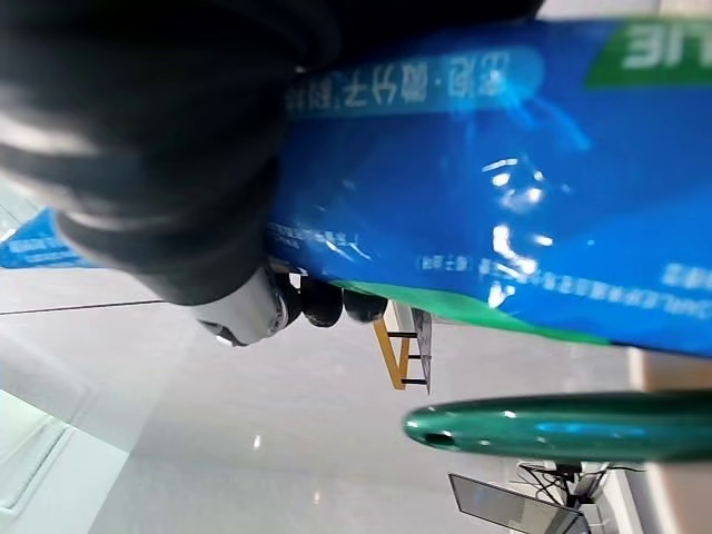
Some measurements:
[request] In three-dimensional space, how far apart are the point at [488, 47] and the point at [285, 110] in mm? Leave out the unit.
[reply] 38
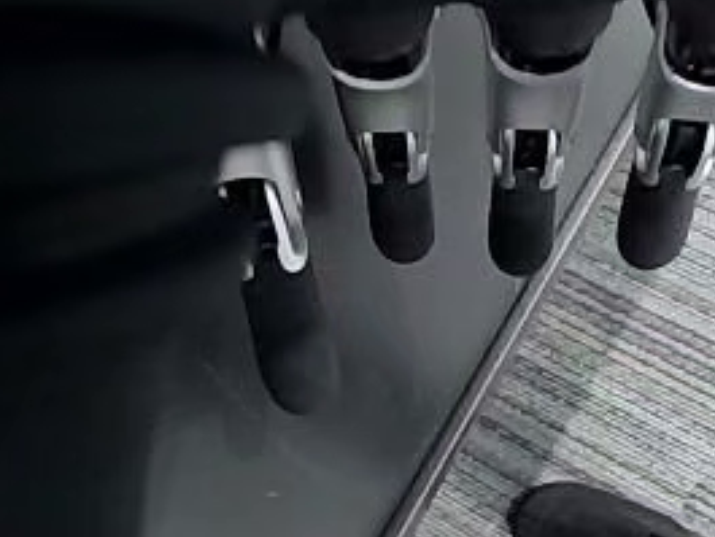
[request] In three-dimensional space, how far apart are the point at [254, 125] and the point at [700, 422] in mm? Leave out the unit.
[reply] 519
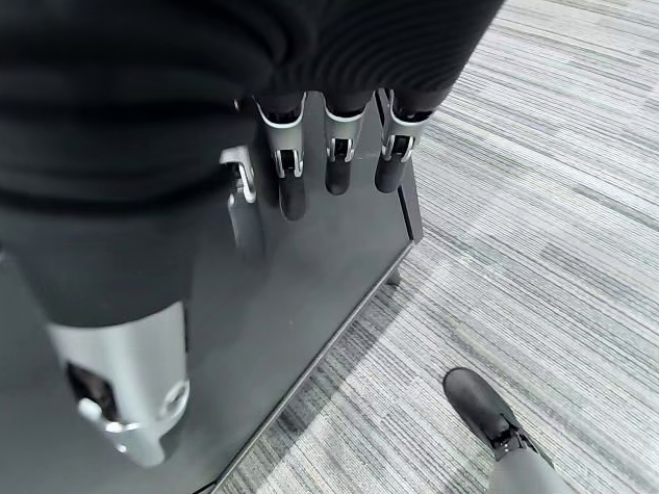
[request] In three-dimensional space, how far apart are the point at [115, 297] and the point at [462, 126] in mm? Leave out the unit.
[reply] 803
